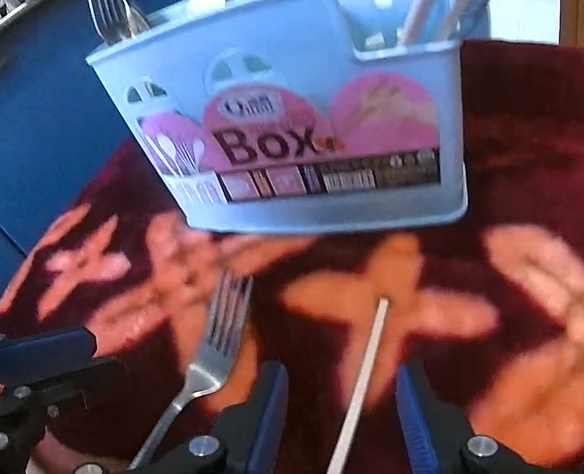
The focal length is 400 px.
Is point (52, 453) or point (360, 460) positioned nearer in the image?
point (360, 460)

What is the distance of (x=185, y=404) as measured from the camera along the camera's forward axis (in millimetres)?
174

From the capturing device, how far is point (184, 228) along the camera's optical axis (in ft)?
0.897

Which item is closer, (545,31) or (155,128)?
(155,128)

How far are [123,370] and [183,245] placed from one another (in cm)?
12.2

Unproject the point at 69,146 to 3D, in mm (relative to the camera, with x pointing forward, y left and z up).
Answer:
(593, 384, 160)

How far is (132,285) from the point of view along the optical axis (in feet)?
0.812

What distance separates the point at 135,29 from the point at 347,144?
0.525ft

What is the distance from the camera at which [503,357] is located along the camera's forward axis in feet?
0.470

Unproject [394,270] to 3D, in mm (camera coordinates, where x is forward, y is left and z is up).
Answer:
(194, -51, -17)

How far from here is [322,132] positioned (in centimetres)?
18.5

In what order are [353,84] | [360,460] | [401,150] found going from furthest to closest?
[401,150] → [353,84] → [360,460]

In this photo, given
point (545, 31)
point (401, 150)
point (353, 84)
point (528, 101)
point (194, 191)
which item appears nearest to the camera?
point (353, 84)

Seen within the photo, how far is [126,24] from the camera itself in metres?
0.213

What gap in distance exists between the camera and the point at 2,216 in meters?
0.549

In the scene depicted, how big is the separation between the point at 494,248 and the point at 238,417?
0.516 feet

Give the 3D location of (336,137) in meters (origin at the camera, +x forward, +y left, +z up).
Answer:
(0.185, -0.020, 0.048)

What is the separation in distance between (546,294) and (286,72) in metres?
0.157

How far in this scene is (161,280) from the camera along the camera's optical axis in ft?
0.794

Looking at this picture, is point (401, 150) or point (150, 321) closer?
point (401, 150)

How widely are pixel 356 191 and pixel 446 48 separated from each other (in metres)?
0.091

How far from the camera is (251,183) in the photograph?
222 mm

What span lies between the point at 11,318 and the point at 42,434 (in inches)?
8.28
